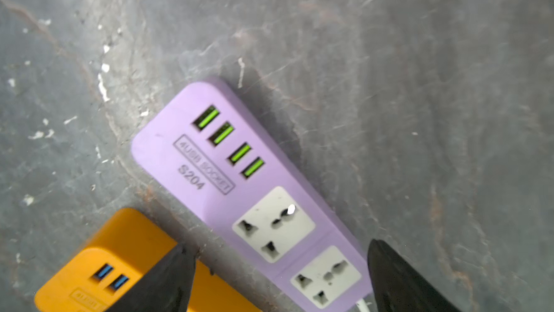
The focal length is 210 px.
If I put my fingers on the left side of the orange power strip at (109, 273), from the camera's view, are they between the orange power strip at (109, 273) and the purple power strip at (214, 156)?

no

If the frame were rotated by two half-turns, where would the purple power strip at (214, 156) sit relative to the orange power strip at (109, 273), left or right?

right

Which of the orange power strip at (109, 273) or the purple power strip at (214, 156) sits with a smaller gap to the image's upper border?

the purple power strip

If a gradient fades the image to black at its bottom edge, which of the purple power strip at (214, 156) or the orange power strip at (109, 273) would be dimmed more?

the orange power strip

